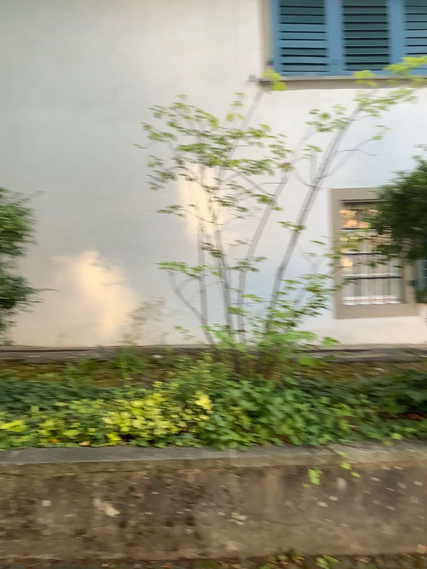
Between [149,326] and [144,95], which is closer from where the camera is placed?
[144,95]

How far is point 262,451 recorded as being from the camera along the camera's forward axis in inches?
88.6

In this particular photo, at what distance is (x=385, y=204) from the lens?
2.89 m

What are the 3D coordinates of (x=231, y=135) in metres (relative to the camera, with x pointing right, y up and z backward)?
(0.11, 0.86, -2.86)

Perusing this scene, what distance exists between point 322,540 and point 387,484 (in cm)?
40

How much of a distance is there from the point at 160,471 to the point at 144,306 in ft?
9.33

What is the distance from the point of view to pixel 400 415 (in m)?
2.53

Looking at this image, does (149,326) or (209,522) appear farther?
(149,326)

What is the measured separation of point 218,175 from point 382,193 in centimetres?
113

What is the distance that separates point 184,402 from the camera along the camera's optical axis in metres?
2.52

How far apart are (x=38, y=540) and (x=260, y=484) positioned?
1.04m

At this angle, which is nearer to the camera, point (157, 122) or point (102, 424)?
point (102, 424)

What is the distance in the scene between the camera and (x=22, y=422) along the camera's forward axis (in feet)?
8.04

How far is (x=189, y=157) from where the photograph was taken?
3.20 meters

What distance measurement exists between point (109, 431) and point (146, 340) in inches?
100

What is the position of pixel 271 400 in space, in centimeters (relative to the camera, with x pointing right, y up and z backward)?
(31, -65, -253)

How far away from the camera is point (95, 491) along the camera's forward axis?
7.09 ft

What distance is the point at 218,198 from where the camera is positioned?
3346 millimetres

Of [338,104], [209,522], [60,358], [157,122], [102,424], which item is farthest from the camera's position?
[60,358]

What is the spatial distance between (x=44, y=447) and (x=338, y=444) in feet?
4.62

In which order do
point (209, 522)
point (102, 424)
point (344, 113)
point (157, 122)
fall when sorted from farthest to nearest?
point (157, 122), point (344, 113), point (102, 424), point (209, 522)

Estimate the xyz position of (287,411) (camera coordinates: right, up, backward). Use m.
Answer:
(0.39, -0.70, -2.50)

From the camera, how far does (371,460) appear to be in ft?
7.38
